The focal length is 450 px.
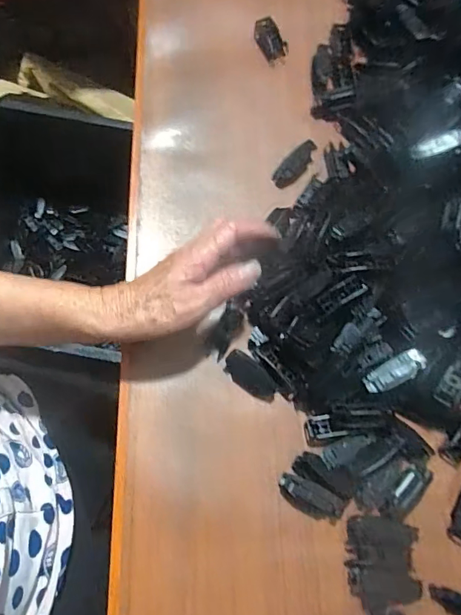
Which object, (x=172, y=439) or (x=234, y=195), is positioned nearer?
(x=172, y=439)

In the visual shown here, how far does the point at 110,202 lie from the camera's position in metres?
1.01

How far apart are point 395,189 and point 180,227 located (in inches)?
7.64

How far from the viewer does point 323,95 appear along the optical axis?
47.7 centimetres

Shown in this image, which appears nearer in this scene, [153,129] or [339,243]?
[339,243]

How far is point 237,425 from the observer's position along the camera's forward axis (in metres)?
0.38

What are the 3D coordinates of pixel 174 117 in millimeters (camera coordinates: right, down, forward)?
(-60, -194, 456)

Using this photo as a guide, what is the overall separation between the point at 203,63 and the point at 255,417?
0.37m

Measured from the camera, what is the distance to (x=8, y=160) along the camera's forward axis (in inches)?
33.20

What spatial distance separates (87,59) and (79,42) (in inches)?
1.75

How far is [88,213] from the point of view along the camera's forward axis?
1.00m

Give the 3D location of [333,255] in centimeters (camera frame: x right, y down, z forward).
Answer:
(7.9, -4.2, 37.3)

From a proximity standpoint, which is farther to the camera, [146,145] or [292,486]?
[146,145]

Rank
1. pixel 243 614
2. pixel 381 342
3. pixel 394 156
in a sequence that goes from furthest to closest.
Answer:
pixel 394 156 → pixel 381 342 → pixel 243 614

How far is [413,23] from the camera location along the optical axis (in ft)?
1.60

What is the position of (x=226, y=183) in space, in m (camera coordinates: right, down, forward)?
(-0.007, -0.121, 0.444)

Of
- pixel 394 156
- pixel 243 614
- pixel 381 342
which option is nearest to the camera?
pixel 243 614

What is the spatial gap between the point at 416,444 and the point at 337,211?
20.0 centimetres

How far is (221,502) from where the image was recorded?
0.36 m

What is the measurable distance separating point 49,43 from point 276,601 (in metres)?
1.04

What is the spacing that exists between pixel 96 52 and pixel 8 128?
1.030ft

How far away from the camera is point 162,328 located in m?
0.32

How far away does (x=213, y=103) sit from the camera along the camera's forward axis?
0.47 meters
